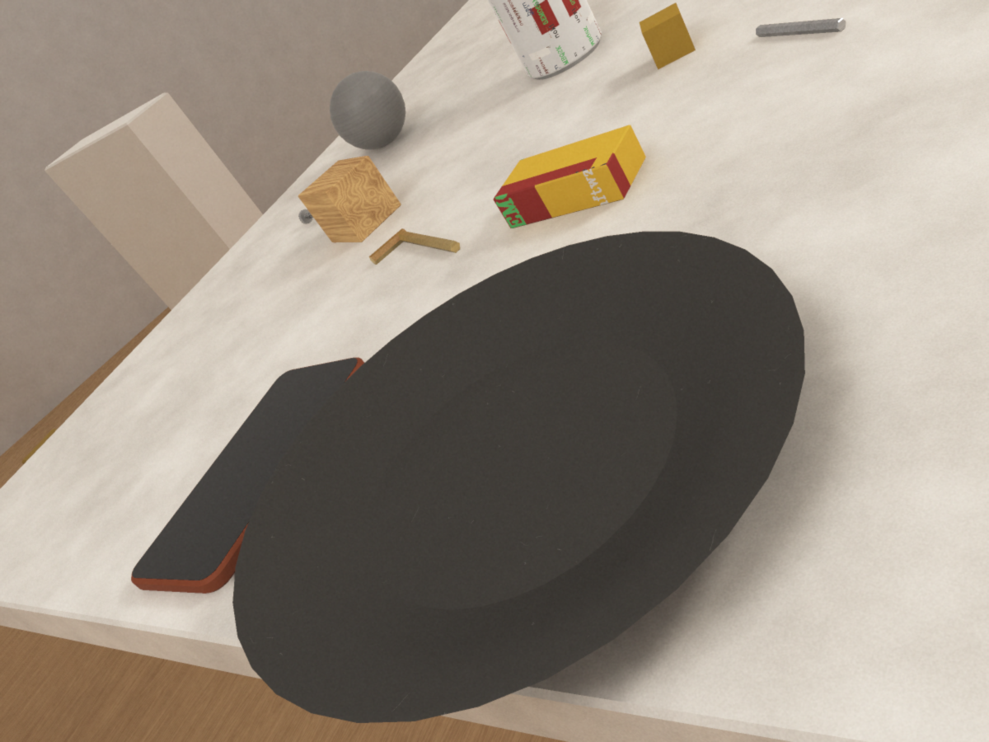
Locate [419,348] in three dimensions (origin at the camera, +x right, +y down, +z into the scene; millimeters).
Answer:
(-35, -11, 395)

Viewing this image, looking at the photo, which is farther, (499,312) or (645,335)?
(499,312)

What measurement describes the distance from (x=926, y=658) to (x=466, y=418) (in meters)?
0.20

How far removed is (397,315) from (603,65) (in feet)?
0.90

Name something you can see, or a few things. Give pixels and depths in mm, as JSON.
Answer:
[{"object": "box", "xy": [571, 178], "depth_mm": 444}, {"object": "block", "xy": [350, 199], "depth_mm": 594}]

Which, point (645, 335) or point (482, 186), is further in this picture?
point (482, 186)

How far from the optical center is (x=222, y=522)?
0.39m

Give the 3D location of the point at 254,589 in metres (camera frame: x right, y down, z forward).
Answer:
(-0.088, 0.080, 0.312)

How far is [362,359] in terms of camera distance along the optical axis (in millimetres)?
460

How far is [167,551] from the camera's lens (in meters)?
0.39

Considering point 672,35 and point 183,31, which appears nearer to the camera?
point 672,35

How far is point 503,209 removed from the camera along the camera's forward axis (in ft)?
1.57

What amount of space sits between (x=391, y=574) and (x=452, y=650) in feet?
0.20

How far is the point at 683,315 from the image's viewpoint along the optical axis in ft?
1.04

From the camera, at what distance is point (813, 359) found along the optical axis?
0.28 m

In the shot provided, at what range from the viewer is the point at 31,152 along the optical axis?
304.8cm

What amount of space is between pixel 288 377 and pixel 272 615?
196 mm

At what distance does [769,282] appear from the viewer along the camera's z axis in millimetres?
287
